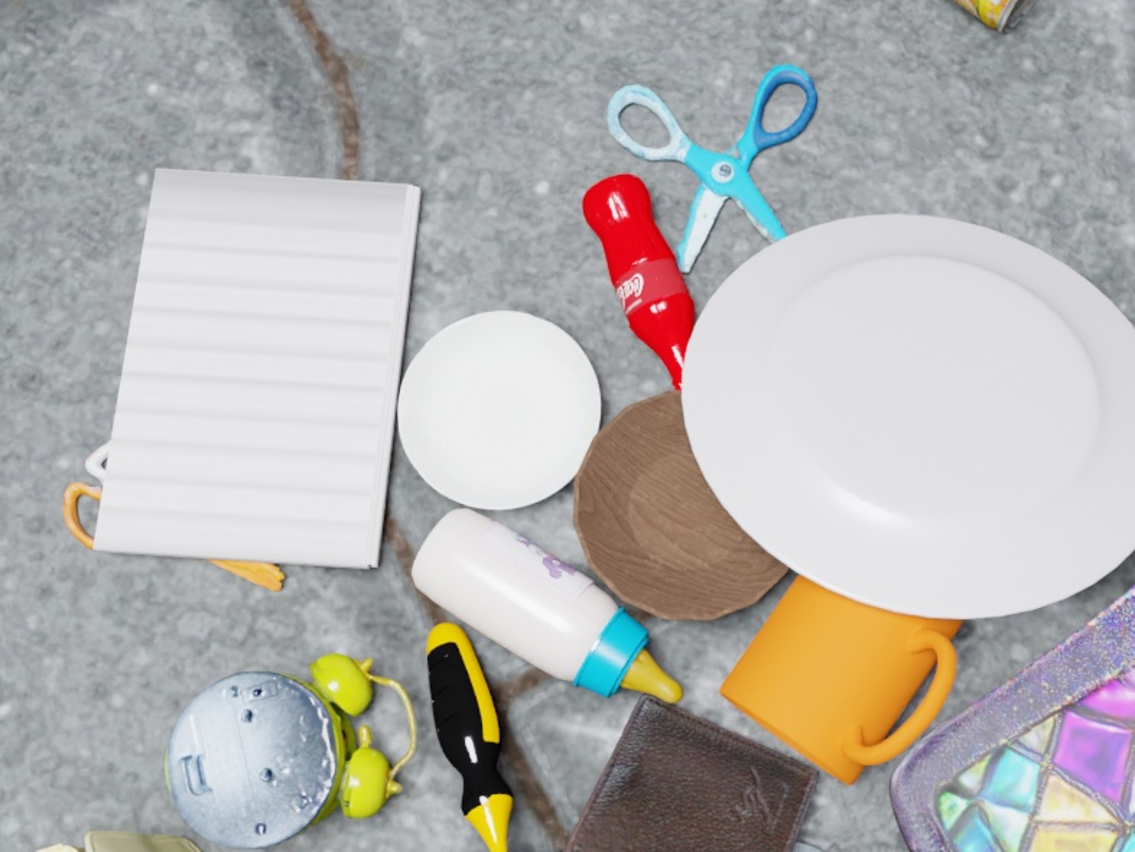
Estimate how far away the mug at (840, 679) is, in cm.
62.1
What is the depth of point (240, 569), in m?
0.680
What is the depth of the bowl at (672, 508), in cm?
67.2
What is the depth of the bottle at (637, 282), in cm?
69.1
